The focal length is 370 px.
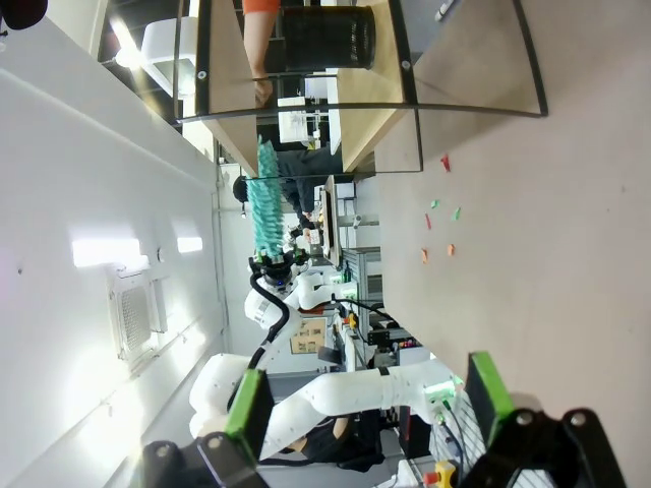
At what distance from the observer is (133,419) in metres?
2.512

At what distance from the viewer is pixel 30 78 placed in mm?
1423

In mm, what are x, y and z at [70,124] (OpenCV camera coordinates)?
(-1603, -846, 1918)

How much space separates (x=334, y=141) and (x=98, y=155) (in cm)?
172.5

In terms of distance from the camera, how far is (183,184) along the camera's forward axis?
165.42 inches

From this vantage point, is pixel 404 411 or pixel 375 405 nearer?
pixel 375 405

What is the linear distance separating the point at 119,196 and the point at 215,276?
2867 mm

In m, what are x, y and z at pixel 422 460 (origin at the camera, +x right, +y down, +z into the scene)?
(0.659, 1.293, 2.027)

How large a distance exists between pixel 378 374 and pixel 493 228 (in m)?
0.572

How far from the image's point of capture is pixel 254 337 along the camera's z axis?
20.143 feet

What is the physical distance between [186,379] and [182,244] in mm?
1554

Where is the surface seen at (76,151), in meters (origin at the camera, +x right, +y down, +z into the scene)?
(-1.599, -0.683, 2.024)

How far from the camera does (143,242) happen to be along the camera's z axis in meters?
3.087

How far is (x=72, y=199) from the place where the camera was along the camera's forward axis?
2.003 m

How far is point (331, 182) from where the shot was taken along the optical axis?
2176 millimetres

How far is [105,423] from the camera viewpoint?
6.901ft

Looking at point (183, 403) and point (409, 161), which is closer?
point (409, 161)

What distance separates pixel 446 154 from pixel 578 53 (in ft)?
1.114

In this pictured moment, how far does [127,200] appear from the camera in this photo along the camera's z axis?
2798mm

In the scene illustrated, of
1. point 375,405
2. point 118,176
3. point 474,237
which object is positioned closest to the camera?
point 474,237

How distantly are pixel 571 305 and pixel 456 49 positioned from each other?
1.304ft

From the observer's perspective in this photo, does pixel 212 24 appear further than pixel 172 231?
No

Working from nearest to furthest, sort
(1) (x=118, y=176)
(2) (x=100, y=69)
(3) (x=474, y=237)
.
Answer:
(3) (x=474, y=237)
(2) (x=100, y=69)
(1) (x=118, y=176)
